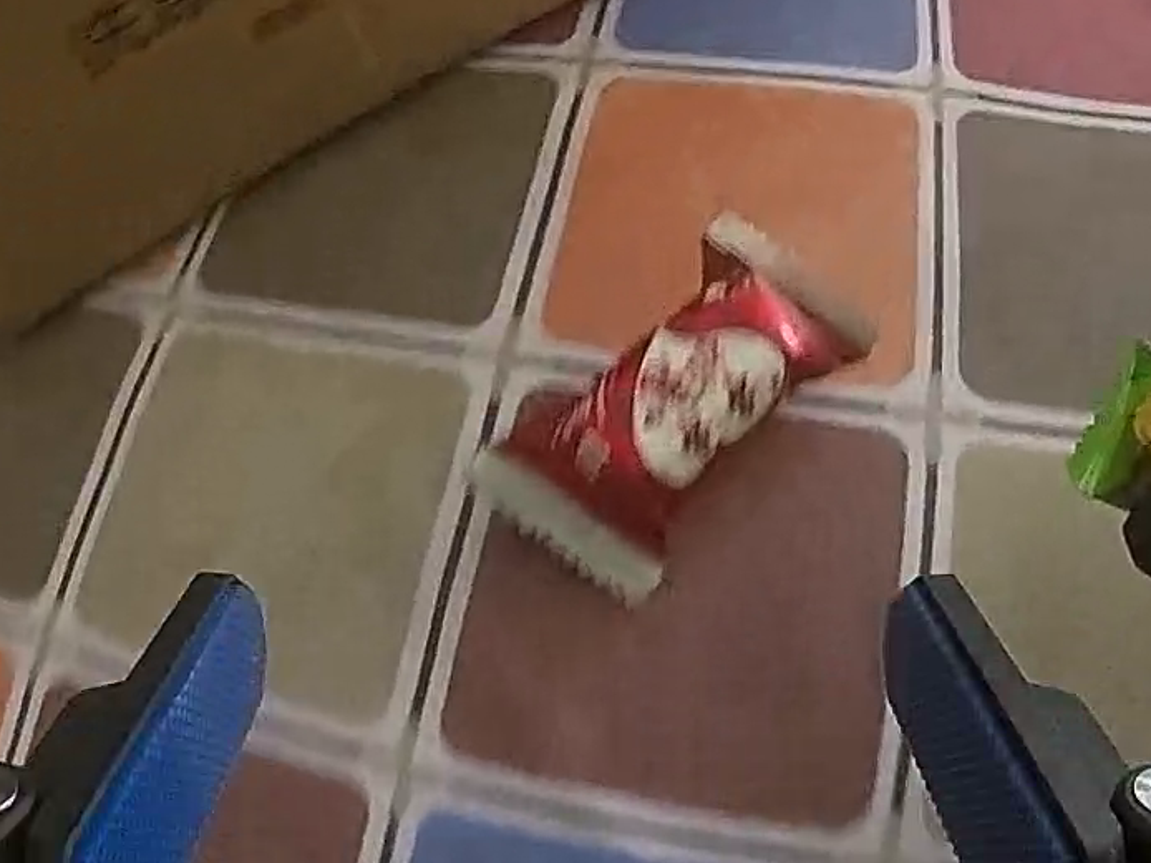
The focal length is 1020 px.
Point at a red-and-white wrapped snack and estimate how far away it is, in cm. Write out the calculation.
Pixel: (679, 414)
Endpoints: (544, 545), (798, 268)
Apparent size = √((798 − 544)² + (545 − 268)²) = 376 px
True size ≈ 6.1 cm
Distance from the camera = focal length × true size / apparent size = 1020 × 6.1 / 376 = 16.5 cm
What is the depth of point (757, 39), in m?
0.217
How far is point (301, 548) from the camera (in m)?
0.171
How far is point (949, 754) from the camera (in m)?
0.094
